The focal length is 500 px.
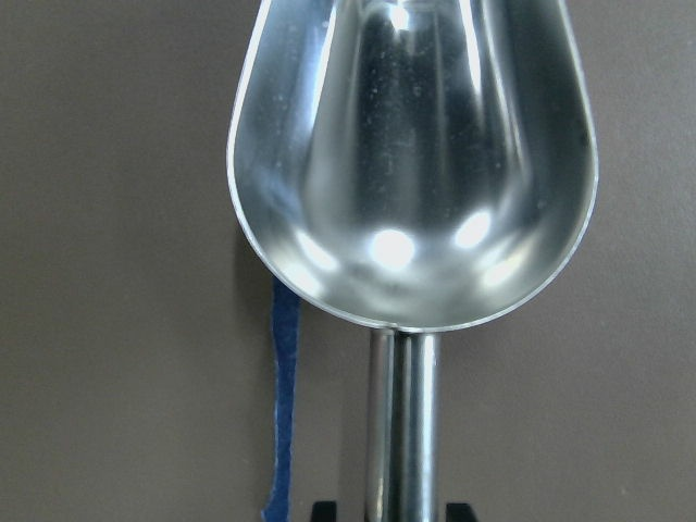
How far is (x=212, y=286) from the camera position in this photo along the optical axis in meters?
0.18

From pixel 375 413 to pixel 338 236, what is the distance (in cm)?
5.4

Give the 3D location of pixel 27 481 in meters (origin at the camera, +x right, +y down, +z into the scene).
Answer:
(-0.114, 0.079, 0.177)

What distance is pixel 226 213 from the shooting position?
0.18 m

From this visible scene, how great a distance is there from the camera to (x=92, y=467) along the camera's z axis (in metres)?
0.18

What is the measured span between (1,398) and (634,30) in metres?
0.26

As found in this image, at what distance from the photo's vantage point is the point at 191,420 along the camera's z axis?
0.579ft

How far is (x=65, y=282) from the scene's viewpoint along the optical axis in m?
0.18

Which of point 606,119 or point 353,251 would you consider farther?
point 606,119

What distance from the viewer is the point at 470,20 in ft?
0.54

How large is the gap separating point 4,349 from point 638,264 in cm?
22.5

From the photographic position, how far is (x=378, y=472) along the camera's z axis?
5.46 inches

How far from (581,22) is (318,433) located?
0.17 m

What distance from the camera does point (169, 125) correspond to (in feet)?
0.57

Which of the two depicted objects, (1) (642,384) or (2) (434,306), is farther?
(1) (642,384)

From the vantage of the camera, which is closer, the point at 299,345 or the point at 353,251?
the point at 353,251

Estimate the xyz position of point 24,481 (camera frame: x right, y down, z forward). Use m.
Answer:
(-0.115, 0.079, 0.177)

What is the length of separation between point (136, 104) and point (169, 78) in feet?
0.05

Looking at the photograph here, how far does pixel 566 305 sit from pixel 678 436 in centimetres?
6.2

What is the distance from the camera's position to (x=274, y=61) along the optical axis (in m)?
0.15

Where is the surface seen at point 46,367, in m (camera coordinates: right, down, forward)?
(-0.107, 0.038, 0.177)
